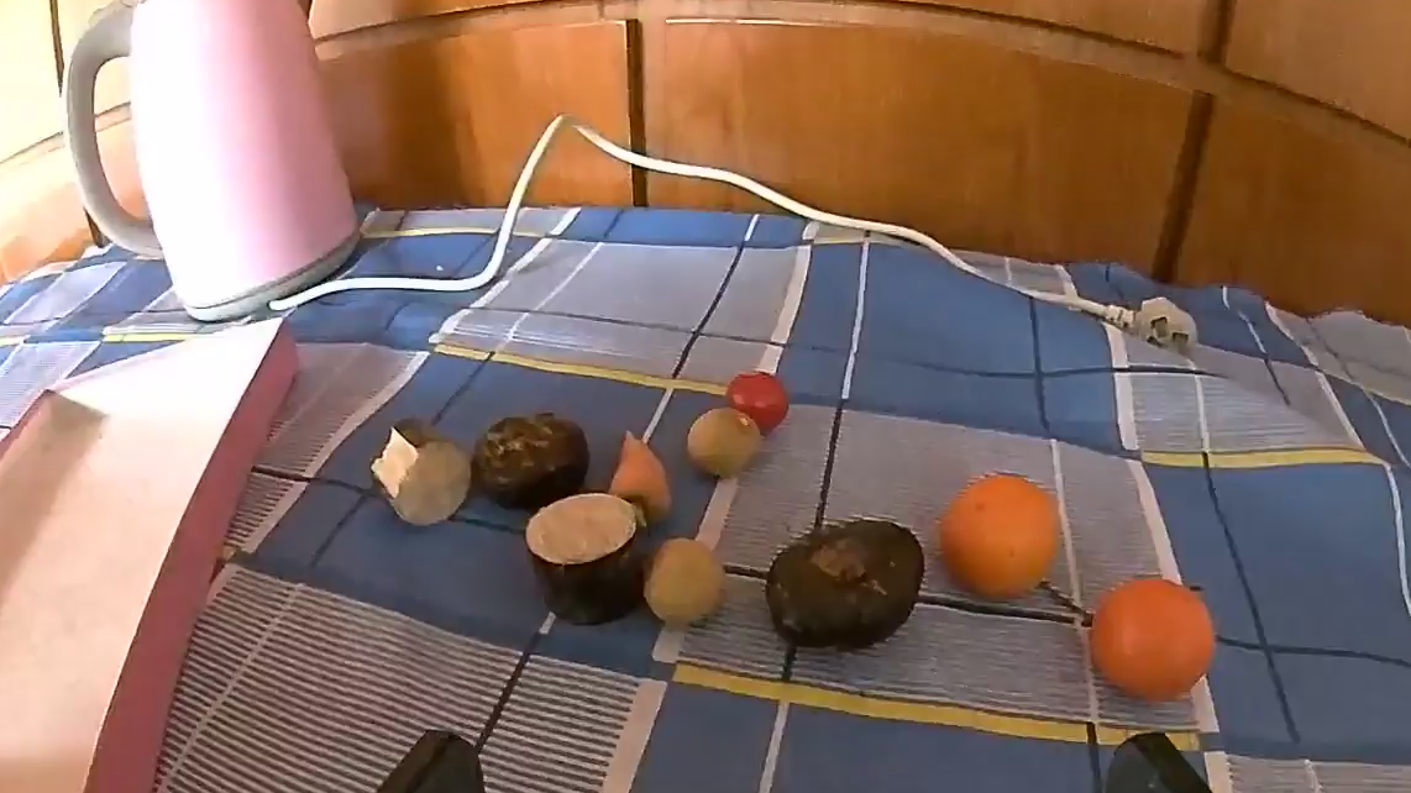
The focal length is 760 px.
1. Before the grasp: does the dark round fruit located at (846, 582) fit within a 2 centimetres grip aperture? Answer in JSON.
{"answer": false}
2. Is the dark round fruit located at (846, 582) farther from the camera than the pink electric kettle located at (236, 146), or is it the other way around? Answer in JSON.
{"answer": "pink electric kettle"}
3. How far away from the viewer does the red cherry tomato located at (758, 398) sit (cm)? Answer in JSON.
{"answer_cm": 30.7}
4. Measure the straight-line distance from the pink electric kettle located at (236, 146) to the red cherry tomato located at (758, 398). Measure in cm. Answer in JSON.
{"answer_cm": 37.0}
